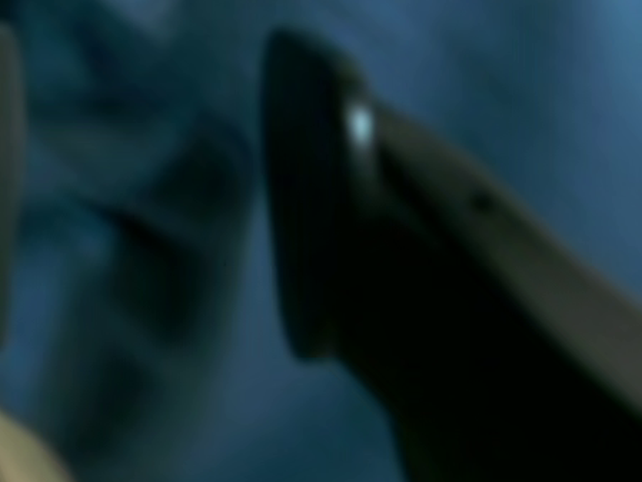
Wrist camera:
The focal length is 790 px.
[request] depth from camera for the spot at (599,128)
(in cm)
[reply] 20.1 centimetres
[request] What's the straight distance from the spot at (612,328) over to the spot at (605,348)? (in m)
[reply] 0.003 metres
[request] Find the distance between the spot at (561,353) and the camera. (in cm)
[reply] 6.4 centimetres
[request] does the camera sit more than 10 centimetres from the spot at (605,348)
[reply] no
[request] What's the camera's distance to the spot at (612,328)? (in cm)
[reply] 6.7 centimetres
